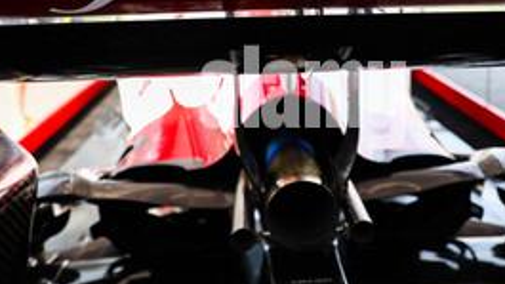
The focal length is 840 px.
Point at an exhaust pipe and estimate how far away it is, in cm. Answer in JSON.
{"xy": [298, 197], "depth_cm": 148.2}
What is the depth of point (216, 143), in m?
1.829
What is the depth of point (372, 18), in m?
1.286
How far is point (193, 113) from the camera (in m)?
1.849
